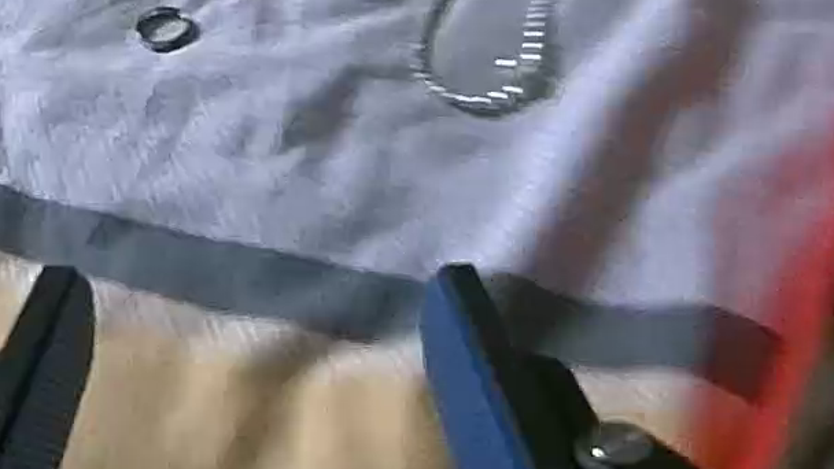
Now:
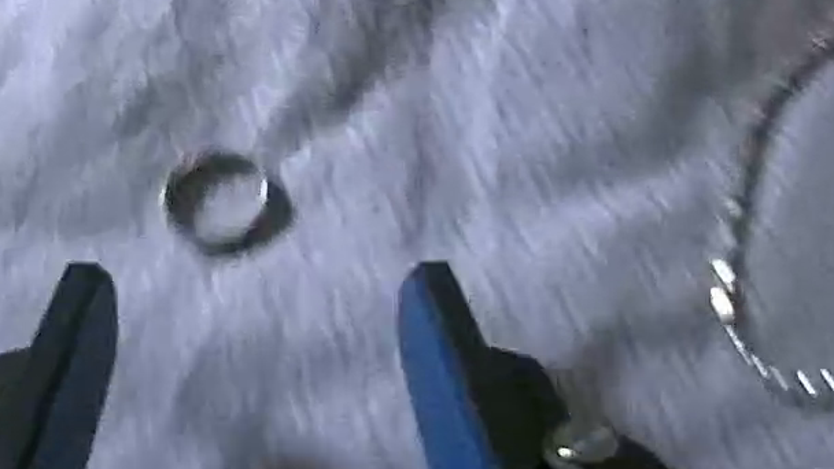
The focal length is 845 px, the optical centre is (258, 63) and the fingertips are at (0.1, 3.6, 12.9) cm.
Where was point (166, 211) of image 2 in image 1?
[137, 34]
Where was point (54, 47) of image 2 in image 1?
out of view
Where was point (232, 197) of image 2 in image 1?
[169, 27]
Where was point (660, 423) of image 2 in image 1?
[376, 108]
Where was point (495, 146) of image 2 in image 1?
[301, 0]
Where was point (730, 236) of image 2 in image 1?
[421, 37]
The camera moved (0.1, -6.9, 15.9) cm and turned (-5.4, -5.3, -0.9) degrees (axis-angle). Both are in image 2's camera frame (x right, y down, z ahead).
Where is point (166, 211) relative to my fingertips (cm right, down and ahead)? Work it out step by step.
Same point in image 1: (137, 34)
Lens distortion: small
Without the rotation = (137, 34) rotated by (5.4, 5.3, 0.9) degrees = (216, -47)
Disparity in y = -47 − 211 = -258 px
Pixels from centre = -47 − 63 = -110 px
Depth = (focal length × move down − pixels from centre × move ahead) / disparity = (845 × (-6.9) − (-110) × 15.9) / (-258) = (-5830.5 − (-1749)) / (-258) = -4081.5 / (-258) = 15.8 cm
Right of the camera = (x − centre x) × depth / focal length = (166 − 258) × 15.8 / 845 = -1.7 cm
Down from the camera = (y − centre y) × depth / focal length = (211 − 63) × 15.8 / 845 = 2.8 cm
From the fingertips = (right, down, depth) − fingertips = (-1.7, 2.8, 15.8) − (0.1, 3.6, 12.9) = (-1.8, -0.8, 2.9) cm
If I closed now, would that point be between the fingertips? no
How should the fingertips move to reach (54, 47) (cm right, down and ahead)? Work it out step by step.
Same point in image 1: out of view, so can't triangulate
Depth by eye ≈ 18.5 cm
Right of the camera = (x − centre x) × depth / focal length = (54 − 258) × 18.5 / 845 = -4.5 cm
Down from the camera = (y − centre y) × depth / focal length = (47 − 63) × 18.5 / 845 = -0.4 cm
From the fingertips = (right, down, depth) − fingertips = (-4.5, -0.4, 18.5) − (0.1, 3.6, 12.9) = (-4.6, -4.0, 5.6) cm
If I closed now, would that point be between the fingertips? no
